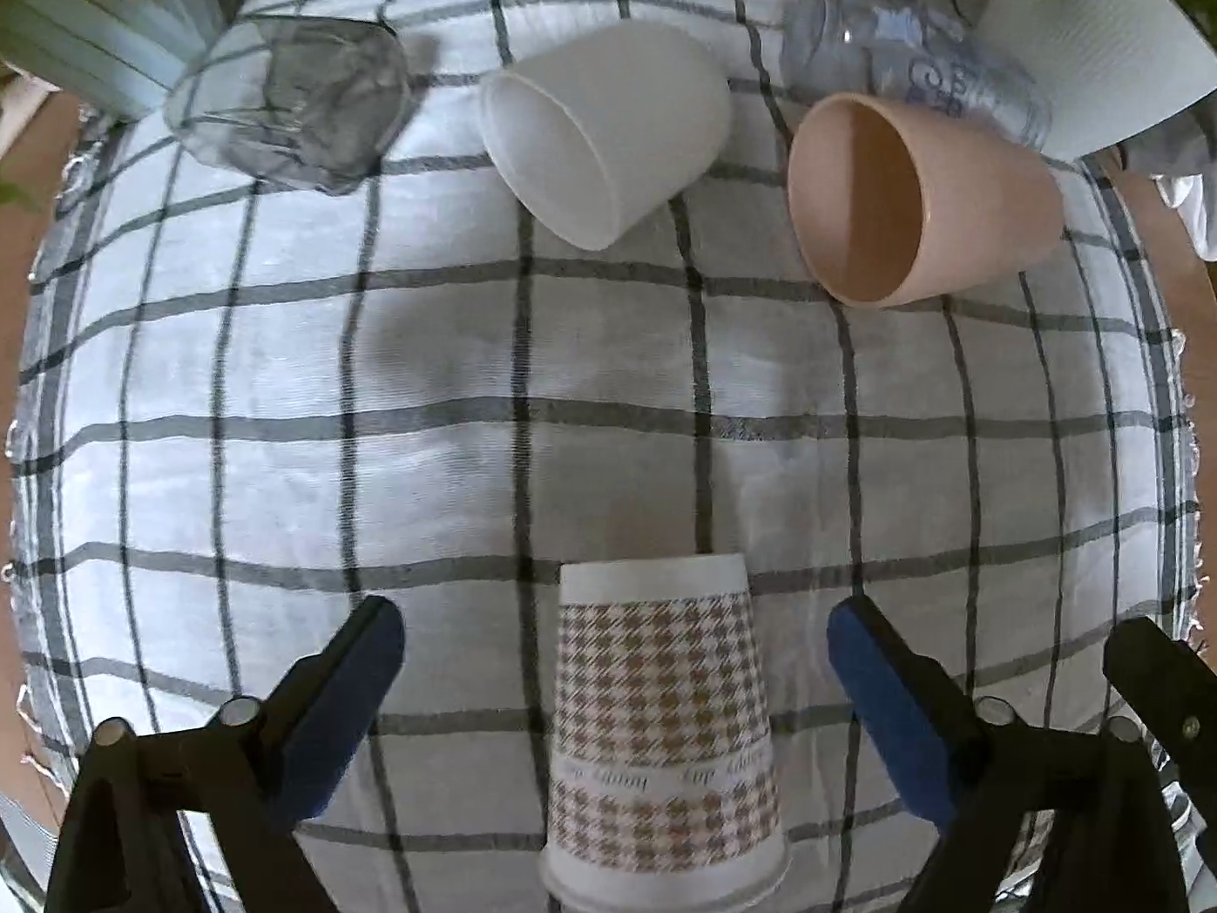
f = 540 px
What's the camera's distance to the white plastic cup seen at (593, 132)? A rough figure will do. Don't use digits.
twelve centimetres
